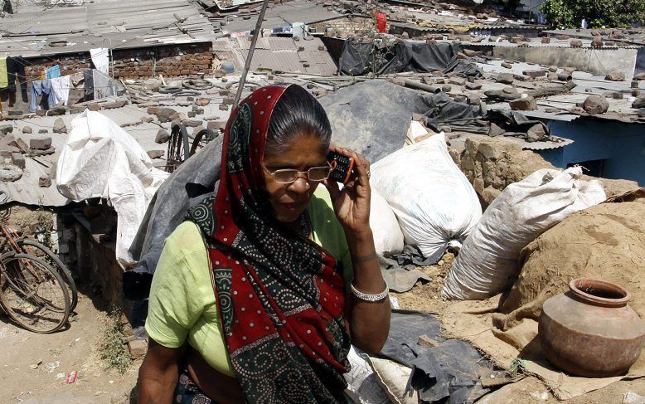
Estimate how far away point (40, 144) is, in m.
6.887
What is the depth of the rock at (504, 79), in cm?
1021.1
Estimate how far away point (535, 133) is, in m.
6.227
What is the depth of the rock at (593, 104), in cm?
707.0
